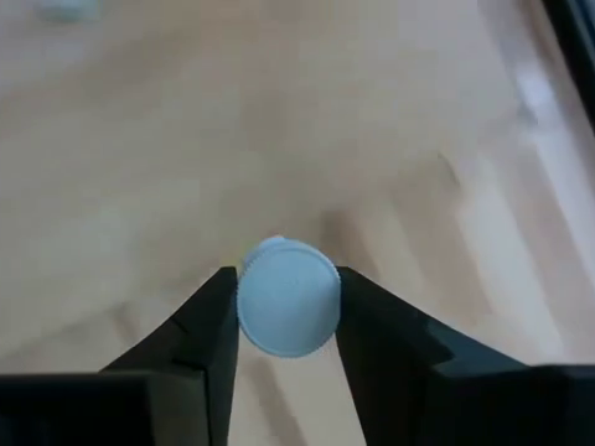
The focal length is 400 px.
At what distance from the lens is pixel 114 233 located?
0.764 feet

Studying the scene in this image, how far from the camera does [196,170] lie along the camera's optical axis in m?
0.244

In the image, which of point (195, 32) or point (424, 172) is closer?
point (195, 32)

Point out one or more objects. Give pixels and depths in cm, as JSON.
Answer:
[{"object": "white-capped bottle", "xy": [286, 297], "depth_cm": 9.6}]

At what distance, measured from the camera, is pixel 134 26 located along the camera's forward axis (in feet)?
0.779

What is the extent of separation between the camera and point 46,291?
224mm

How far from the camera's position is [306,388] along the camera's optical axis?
11.90 inches

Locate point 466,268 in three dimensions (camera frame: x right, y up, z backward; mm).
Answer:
(131, -35, -332)

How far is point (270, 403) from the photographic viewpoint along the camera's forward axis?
0.972 feet

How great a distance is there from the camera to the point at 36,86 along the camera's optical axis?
0.224m

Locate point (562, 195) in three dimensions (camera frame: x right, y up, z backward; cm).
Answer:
(21.4, 2.3, -35.1)

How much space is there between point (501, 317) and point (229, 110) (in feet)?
0.866

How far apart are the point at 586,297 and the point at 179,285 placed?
1.075 feet

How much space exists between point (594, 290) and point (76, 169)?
404mm

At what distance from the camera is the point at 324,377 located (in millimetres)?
305

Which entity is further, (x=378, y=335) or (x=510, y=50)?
(x=510, y=50)

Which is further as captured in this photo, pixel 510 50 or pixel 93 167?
pixel 510 50

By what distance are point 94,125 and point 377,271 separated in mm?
222
